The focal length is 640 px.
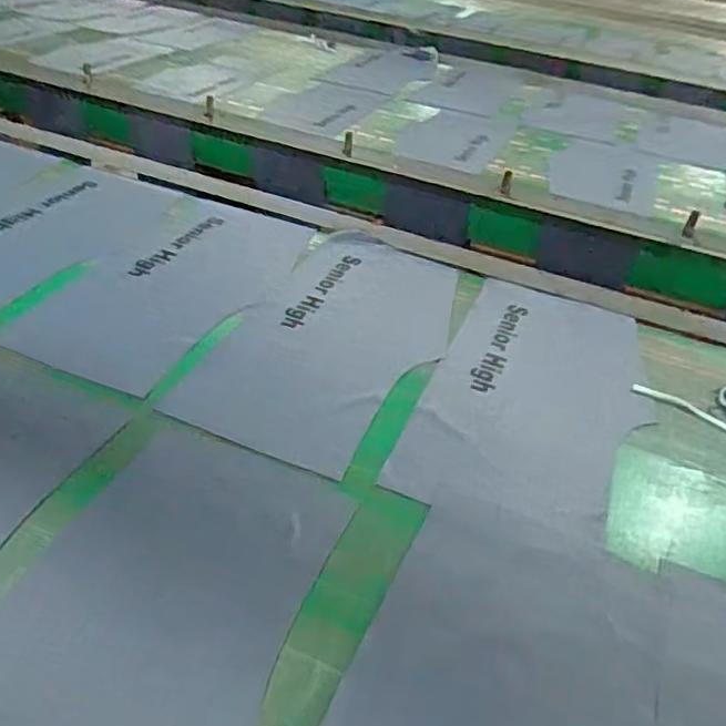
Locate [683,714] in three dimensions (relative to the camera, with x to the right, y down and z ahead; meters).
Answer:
(0.315, 0.347, 0.635)

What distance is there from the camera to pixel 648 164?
7.017 feet

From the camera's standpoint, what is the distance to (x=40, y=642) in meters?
0.65

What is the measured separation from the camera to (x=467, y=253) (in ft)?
4.54

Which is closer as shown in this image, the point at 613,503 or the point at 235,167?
the point at 613,503

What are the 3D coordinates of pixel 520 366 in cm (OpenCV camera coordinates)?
(26.2, 0.6, 108.3)

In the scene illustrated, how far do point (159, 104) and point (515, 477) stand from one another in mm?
1777

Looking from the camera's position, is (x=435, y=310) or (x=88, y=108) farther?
(x=88, y=108)

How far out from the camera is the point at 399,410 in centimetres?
95.6

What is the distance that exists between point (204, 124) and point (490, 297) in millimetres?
1283

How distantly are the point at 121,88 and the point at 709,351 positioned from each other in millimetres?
1925

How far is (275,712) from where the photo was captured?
23.69 inches

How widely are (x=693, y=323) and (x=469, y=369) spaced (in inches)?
19.19

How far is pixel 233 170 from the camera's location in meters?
2.06

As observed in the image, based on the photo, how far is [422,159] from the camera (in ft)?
6.58

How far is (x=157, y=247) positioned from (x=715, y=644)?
3.626 ft

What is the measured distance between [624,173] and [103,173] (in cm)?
152.1

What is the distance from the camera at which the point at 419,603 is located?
2.293ft

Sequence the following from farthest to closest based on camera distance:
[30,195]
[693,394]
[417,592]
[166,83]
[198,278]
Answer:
[166,83], [30,195], [198,278], [693,394], [417,592]

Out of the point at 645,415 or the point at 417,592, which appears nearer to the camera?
the point at 417,592

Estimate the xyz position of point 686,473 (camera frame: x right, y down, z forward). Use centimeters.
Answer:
(45.4, 15.7, 92.0)

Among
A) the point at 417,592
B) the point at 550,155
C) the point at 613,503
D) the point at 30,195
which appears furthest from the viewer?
the point at 550,155

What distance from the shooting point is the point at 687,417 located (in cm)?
101.1
